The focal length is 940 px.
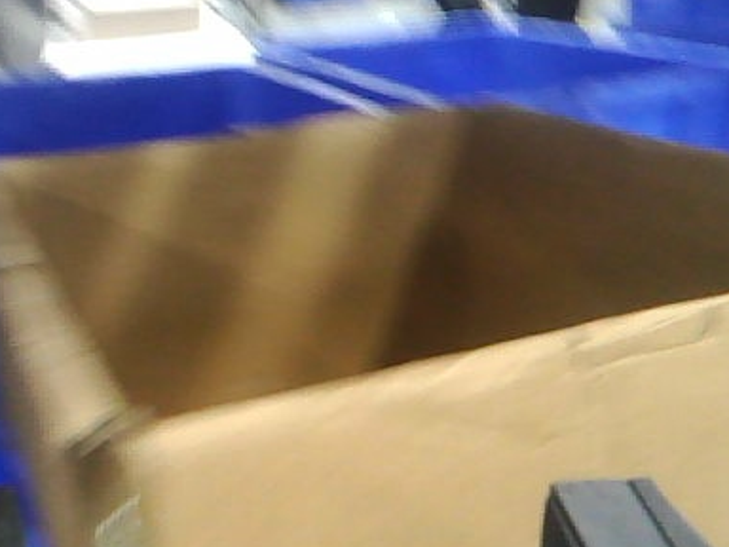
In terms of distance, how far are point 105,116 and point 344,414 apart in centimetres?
73.4

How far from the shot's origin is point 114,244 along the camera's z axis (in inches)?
20.41

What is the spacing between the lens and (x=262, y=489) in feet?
0.701

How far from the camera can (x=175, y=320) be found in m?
0.560

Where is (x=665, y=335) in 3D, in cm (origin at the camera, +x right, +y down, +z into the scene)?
(8.5, 1.8, 27.8)

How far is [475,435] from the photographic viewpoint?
0.812 ft

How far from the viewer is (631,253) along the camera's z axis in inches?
20.96

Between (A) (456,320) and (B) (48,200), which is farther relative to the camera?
(A) (456,320)

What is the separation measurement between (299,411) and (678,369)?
127 mm

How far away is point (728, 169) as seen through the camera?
0.473 m

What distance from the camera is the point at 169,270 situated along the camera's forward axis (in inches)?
21.44

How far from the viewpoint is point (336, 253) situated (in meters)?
0.608

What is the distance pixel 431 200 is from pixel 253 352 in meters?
0.157

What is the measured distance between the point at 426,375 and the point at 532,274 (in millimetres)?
374

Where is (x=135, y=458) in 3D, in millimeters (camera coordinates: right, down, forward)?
(-48, 39, 195)

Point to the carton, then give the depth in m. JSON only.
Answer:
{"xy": [443, 464], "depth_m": 0.244}

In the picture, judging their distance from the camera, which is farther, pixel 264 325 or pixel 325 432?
pixel 264 325

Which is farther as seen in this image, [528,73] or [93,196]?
[528,73]
